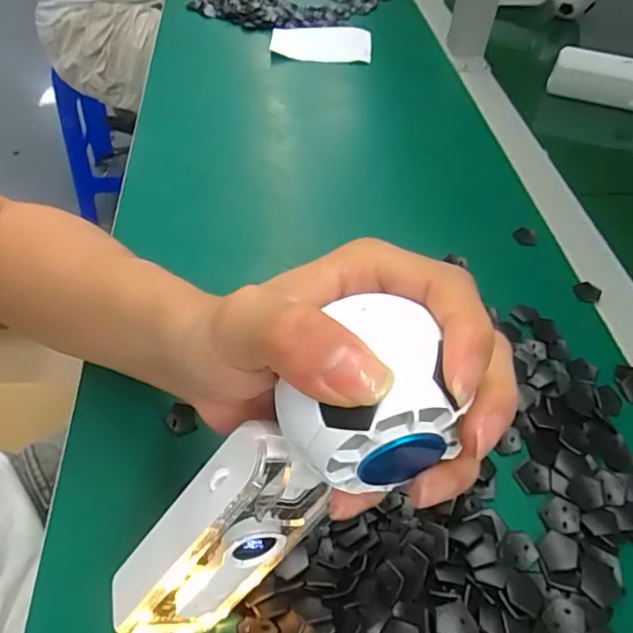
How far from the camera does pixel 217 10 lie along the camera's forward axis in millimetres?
682

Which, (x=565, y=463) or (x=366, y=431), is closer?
(x=366, y=431)

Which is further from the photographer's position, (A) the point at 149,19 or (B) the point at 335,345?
(A) the point at 149,19

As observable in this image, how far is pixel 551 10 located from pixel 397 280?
0.736m

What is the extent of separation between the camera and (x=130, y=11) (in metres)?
1.119

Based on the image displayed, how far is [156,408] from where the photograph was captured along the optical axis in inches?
11.79

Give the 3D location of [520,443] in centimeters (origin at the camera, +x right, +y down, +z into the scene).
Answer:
(11.7, 7.3, 30.0)

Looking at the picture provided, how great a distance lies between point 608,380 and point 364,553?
0.195m

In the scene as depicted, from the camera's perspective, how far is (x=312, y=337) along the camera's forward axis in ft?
0.448

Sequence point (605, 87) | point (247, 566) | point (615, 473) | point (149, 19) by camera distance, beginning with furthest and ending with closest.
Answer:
point (149, 19), point (605, 87), point (615, 473), point (247, 566)

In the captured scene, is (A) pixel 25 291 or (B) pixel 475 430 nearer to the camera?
(B) pixel 475 430

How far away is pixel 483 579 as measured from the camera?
24.5cm

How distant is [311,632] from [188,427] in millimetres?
123

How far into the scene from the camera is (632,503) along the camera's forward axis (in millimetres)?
274

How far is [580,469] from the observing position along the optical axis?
0.284 m

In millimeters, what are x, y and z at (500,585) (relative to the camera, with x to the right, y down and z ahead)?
(86, 125, 242)

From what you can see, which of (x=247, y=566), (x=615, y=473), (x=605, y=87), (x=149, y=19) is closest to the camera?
(x=247, y=566)

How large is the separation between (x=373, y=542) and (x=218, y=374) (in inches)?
5.22

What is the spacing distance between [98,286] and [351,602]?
19.5 cm

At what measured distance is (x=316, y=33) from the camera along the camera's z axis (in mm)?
648

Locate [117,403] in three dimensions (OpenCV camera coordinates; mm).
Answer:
(-114, 50, 298)

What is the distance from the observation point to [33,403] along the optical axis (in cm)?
90.7

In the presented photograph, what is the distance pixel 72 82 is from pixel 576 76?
3.503 feet
